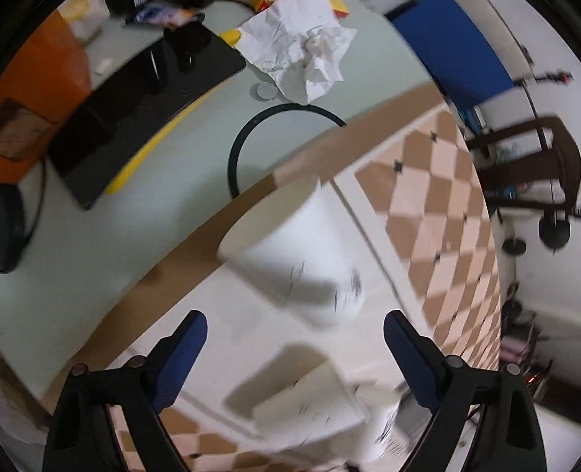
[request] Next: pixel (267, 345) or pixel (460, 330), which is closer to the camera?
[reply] Pixel (267, 345) is nearer the lens.
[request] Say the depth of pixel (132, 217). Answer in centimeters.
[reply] Maybe 14 centimetres.
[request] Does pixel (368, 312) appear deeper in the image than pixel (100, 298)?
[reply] Yes.
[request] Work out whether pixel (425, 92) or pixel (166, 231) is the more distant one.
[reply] Pixel (425, 92) is further.
